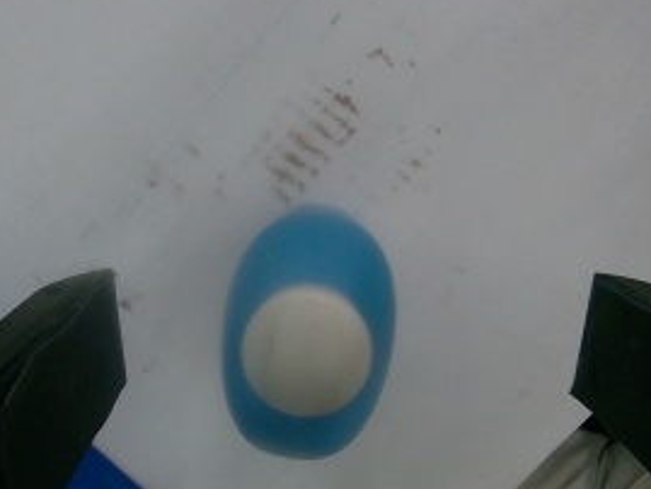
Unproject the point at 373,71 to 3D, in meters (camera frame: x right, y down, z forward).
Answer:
(0.028, -0.101, 0.311)

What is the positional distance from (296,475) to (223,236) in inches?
6.18

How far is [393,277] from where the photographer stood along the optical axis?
318mm

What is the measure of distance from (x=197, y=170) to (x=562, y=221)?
219 mm

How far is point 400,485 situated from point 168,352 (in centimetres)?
16.7

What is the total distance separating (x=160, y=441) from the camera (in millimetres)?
323

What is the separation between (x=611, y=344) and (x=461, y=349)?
0.783 feet

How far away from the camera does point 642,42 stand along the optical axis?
0.314 meters

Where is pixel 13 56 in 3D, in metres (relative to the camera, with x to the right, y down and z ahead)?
(-0.188, -0.113, 0.306)

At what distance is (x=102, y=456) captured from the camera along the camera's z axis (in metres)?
0.321

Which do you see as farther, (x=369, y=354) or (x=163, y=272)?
(x=163, y=272)

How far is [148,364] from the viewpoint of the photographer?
1.049 ft

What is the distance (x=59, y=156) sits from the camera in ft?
1.018

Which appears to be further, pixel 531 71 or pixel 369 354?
pixel 531 71

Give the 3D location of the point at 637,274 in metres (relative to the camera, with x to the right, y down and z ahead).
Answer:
(0.186, 0.018, 0.323)

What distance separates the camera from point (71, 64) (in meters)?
0.307

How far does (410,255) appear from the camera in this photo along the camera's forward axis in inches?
12.53

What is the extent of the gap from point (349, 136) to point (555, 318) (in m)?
0.165

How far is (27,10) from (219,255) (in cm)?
18.5

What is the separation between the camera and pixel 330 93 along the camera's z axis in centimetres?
31.1
